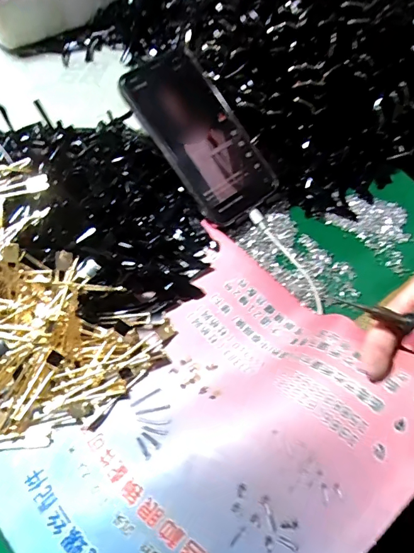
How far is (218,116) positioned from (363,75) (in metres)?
0.14

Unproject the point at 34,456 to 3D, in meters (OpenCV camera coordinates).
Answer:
(-0.114, 0.118, 0.289)

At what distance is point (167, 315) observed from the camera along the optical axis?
0.35m

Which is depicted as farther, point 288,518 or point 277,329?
point 277,329

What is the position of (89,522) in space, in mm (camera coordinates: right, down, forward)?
(-69, 144, 256)

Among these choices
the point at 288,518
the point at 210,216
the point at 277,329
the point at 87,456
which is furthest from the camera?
the point at 210,216

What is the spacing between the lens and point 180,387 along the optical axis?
0.32 metres

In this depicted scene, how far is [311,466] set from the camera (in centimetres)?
25.0

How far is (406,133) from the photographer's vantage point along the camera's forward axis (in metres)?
0.44

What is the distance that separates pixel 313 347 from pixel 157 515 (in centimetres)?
14.4

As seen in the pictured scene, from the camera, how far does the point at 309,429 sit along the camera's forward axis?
257 millimetres

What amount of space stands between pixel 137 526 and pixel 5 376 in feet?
0.45

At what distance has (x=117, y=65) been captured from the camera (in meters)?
0.58

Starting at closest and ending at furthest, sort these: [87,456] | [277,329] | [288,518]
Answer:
[288,518]
[87,456]
[277,329]

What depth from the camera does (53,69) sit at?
23.43 inches

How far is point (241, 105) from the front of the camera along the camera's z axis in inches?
16.81

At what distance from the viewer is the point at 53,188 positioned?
0.36 meters

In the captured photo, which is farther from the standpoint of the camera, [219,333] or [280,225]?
[280,225]

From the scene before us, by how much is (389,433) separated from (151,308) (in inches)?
7.70

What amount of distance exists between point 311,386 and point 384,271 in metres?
0.15

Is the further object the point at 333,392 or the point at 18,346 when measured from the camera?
the point at 18,346

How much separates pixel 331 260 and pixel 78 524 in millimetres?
271

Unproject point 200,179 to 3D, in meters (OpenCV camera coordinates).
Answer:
(-0.006, -0.085, 0.381)
